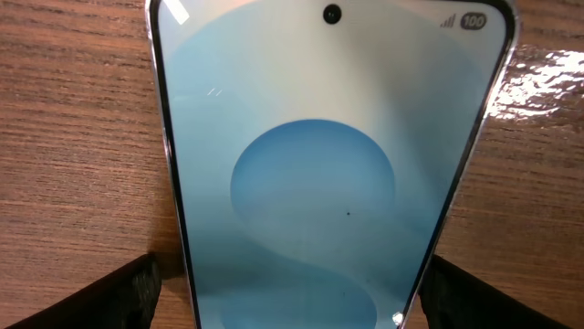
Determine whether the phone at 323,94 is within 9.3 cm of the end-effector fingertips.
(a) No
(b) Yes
(b)
